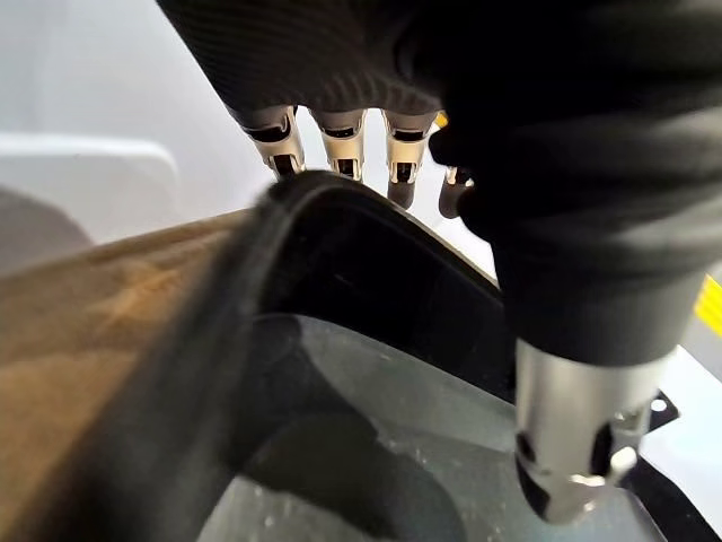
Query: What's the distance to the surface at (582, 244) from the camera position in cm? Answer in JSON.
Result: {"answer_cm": 5.4}
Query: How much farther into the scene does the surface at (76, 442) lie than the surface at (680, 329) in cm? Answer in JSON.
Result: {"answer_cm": 2.1}
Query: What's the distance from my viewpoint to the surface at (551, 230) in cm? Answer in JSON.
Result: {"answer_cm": 5.6}
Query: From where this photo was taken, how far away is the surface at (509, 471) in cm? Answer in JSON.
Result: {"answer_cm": 15.2}
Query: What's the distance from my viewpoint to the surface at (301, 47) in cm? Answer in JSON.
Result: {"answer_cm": 7.0}
